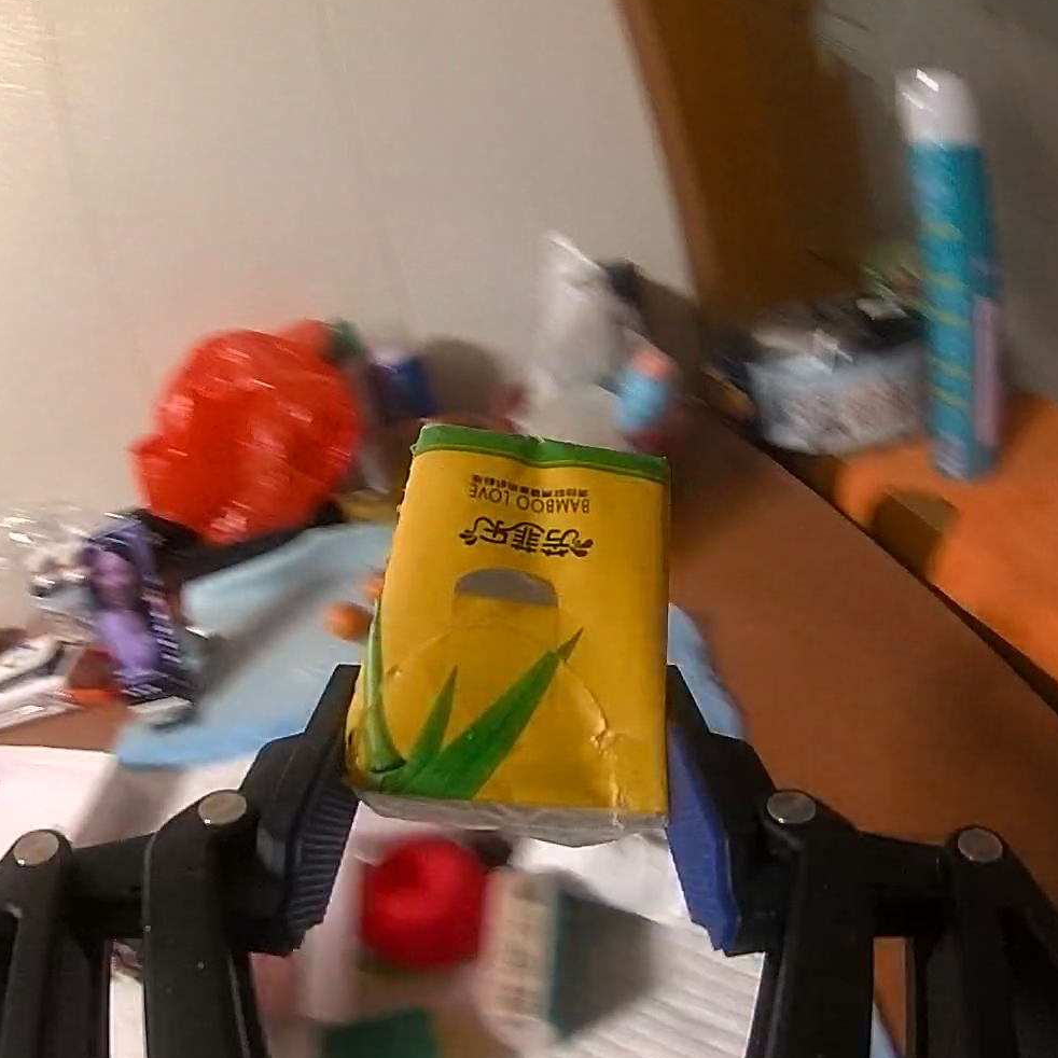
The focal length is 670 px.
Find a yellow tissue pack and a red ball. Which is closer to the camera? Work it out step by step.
Yellow tissue pack: pixel (510, 685), depth ≈ 10.2 cm
Red ball: pixel (426, 890), depth ≈ 26.6 cm
Depths: 10.2 < 26.6
Answer: yellow tissue pack
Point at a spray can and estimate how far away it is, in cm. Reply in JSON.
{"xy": [941, 122], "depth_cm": 35.5}
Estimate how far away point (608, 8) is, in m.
0.712
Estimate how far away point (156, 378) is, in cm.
84.5
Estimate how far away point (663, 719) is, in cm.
10.2
